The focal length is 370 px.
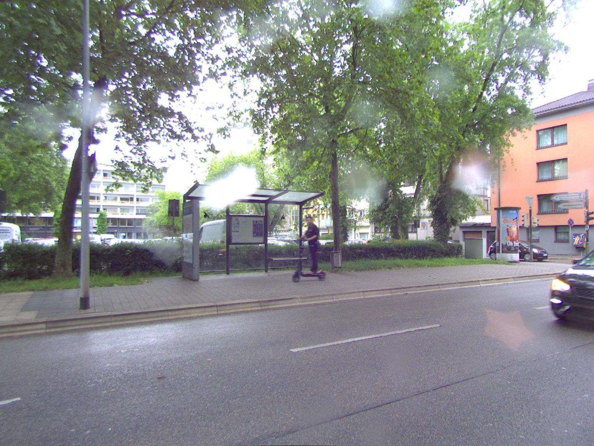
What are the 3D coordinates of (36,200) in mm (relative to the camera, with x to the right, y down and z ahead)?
(-37691, -3049, 52944)

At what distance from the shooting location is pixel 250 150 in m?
43.6

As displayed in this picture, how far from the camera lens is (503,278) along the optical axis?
12.9 metres

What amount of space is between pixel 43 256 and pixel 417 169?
23025 millimetres

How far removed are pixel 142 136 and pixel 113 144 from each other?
211 centimetres

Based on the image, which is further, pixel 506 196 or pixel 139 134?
pixel 506 196

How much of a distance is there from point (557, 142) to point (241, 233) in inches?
1214

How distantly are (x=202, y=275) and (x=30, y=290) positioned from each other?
14.4 ft

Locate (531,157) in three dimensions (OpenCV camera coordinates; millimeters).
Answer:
(21068, -5612, 32778)

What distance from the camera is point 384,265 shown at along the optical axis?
1485 centimetres

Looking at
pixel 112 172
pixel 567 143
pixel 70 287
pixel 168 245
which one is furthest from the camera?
pixel 567 143

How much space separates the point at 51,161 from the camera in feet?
156

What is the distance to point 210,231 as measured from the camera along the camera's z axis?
57.5 feet

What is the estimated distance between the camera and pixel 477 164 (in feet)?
58.4

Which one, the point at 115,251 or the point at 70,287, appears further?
the point at 115,251

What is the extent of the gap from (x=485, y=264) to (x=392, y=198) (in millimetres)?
10492

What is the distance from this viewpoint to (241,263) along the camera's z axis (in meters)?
15.3

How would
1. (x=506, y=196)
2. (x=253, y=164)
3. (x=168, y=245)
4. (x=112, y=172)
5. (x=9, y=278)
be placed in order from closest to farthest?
(x=9, y=278) < (x=168, y=245) < (x=112, y=172) < (x=506, y=196) < (x=253, y=164)

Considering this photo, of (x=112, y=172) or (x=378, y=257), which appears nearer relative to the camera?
(x=112, y=172)

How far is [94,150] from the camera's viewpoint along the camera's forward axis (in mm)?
6866

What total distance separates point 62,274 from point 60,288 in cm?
192

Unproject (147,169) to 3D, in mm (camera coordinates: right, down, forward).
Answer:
(-6532, -2260, 16054)

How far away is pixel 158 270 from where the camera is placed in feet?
40.5
